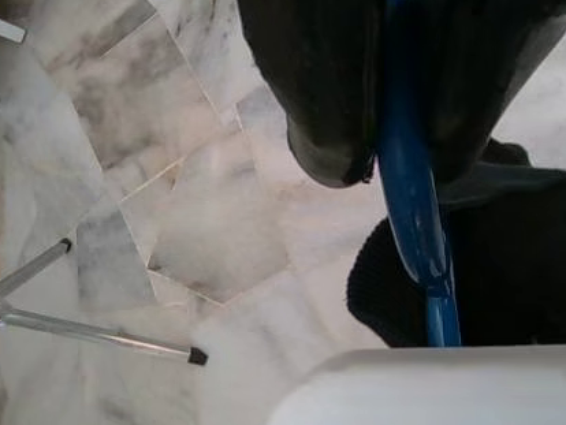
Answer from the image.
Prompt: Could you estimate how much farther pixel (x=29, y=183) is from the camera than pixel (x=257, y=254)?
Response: My estimate is 11.3 inches.

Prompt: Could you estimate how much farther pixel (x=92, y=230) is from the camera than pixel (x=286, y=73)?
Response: My estimate is 39.5 inches.

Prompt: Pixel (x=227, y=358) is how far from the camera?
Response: Approximately 35.4 inches.

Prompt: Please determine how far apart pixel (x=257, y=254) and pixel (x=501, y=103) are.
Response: It's about 32.5 inches.

